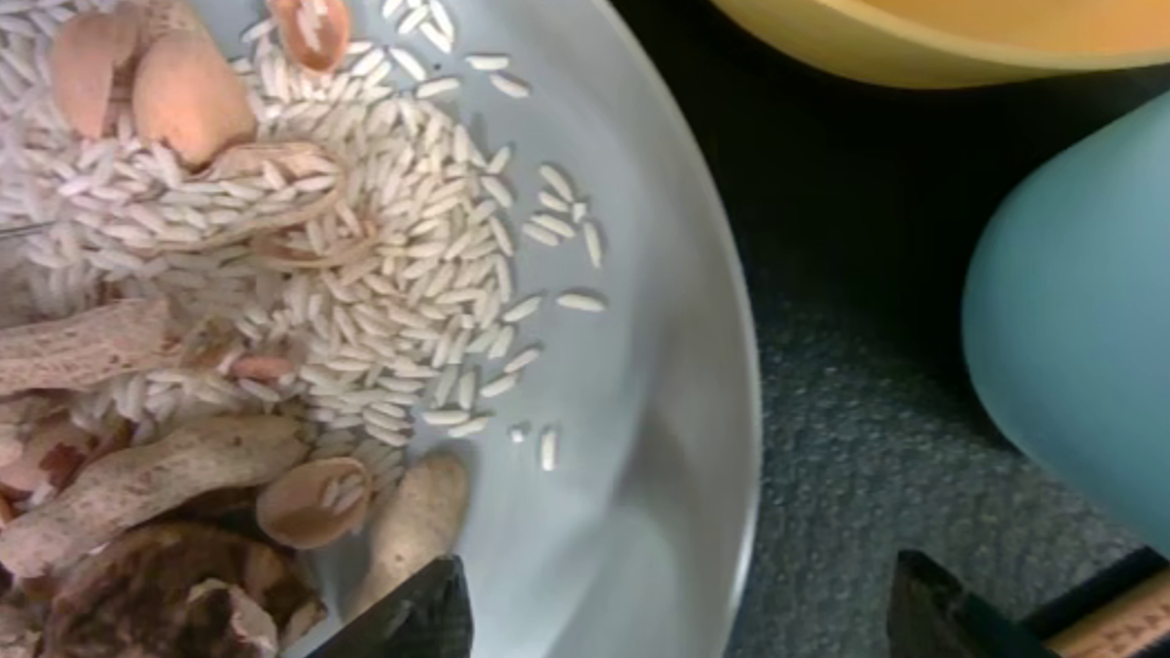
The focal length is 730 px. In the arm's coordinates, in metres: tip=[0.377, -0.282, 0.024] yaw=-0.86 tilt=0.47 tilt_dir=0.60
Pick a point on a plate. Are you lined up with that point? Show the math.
Plate: pixel (607, 540)
Where the gripper would land: (674, 560)
Error right in the image ≈ -0.010 m
Error up in the image ≈ 0.001 m
Image right, in the arm's axes = (cos(yaw), sin(yaw)) = (cos(-0.86), sin(-0.86)) = (0.652, -0.758)
Image up, in the arm's axes = (-sin(yaw), cos(yaw)) = (0.758, 0.652)
Move = error right × image right + error up × image up = -0.010 × (0.652, -0.758) + 0.001 × (0.758, 0.652) = (-0.006, 0.008) m
New position = tip + move = (0.377, -0.282) + (-0.006, 0.008) = (0.371, -0.274) m
Length of the move = √((-0.006)² + 0.008²) = 0.010 m
Lined up (within 0.02 m)? 0.010 < 0.02, so yes
